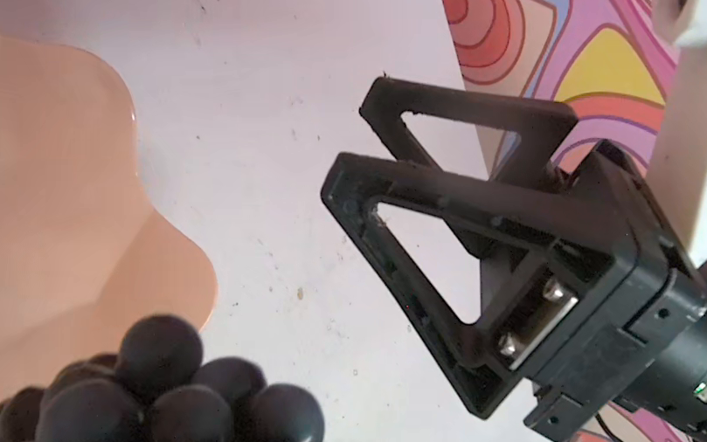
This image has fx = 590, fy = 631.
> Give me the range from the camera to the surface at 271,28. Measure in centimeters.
44.6 centimeters
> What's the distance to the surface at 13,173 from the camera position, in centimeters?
27.6 centimeters
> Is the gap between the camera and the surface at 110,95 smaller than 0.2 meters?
no
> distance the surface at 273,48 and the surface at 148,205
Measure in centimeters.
19.3 centimeters
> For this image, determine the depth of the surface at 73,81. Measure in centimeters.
26.7 centimeters
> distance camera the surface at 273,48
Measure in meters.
0.444 meters
